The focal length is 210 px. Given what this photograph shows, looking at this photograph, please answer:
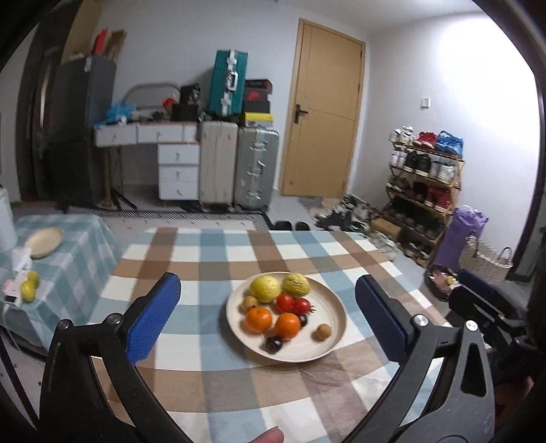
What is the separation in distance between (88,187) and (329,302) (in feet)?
6.759

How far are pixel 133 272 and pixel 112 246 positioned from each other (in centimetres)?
62.1

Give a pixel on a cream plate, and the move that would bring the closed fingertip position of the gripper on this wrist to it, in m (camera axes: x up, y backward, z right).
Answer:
[329, 308], offset (-0.138, -0.214, 0.114)

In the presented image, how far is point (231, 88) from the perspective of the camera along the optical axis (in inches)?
58.22

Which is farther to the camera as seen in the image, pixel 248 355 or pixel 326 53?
pixel 326 53

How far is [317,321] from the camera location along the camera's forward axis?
319mm

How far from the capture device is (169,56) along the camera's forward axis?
1.509m

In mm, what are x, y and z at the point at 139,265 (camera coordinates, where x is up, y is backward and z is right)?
(-112, -387, -280)

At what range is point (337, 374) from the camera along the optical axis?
0.223 metres

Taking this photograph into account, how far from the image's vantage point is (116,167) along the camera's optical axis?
1.742 metres

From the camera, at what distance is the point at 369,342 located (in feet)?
0.904

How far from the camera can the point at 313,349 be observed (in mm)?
264

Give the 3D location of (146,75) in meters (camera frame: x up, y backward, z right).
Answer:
(1.409, -1.524, -1.229)

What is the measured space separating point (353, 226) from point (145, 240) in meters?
1.582

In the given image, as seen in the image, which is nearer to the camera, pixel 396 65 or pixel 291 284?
pixel 291 284

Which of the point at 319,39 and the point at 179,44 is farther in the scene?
the point at 319,39

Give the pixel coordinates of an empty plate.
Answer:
(44,241)

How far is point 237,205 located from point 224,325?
161.1 cm

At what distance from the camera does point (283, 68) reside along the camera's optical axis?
1888 millimetres
